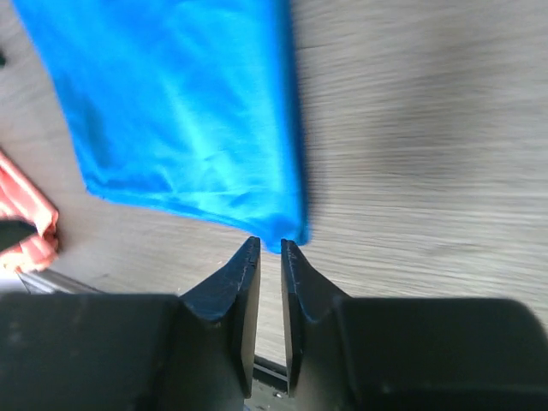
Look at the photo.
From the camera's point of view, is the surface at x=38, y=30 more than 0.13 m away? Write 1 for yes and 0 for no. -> 1
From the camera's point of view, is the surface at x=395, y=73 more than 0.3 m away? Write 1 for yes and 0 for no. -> 0
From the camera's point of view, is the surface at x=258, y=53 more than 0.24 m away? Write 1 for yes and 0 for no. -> 0
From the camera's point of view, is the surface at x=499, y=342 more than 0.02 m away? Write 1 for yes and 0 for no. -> 1
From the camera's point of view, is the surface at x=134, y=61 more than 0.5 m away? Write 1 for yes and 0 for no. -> 0
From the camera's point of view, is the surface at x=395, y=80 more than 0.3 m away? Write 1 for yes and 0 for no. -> 0
